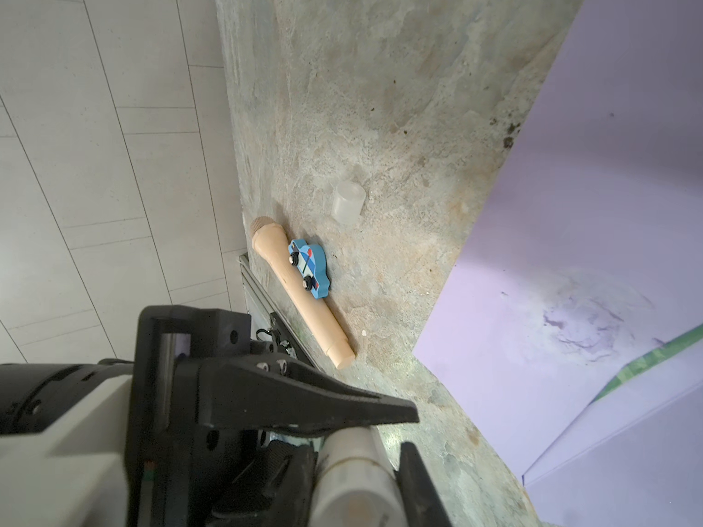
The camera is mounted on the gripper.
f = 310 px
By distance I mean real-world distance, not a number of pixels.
As the crow flies, pixel (217, 30) to pixel (27, 428) is 63 centimeters.
From where the picture was taken, pixel (134, 494) is about 9 centimeters away.
The picture puts pixel (27, 428) at a depth of 11 centimeters.
Pixel (217, 30) and pixel (211, 247) differ in depth, and the closer of them is pixel (217, 30).
Between pixel (643, 427) and pixel (154, 282), the lens is nearest to pixel (643, 427).
Along the camera's viewing axis, pixel (131, 89) is 52 centimeters out.
